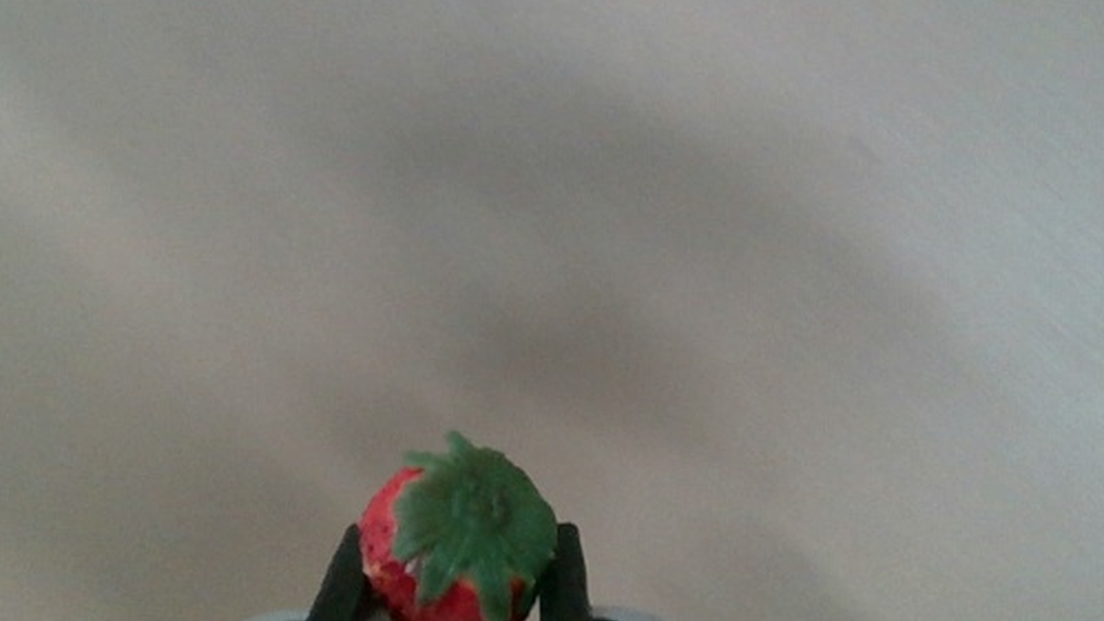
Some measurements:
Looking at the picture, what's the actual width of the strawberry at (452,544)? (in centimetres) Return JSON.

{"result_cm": 3.2}

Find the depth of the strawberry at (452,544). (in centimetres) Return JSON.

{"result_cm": 14.2}

